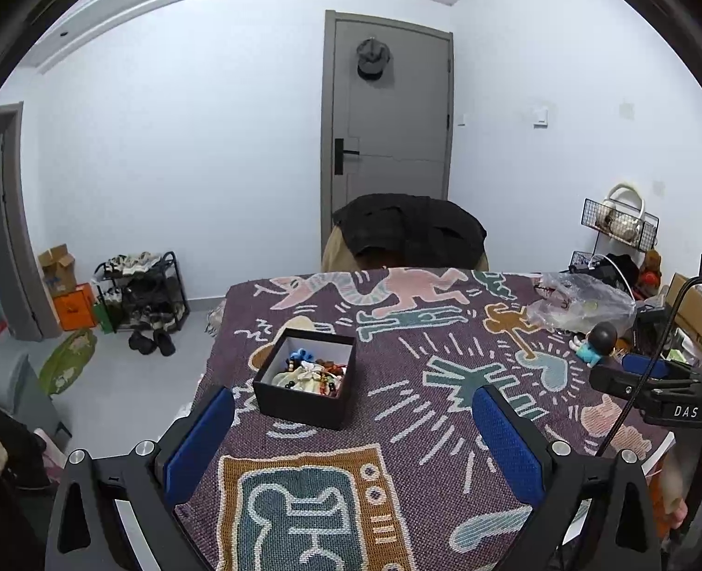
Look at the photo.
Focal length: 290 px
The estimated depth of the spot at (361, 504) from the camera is 22.3 centimetres.
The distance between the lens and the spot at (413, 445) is 29.0 centimetres.
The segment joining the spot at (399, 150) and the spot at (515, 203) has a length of 84.3 centimetres.
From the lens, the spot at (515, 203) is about 123.5 centimetres away.
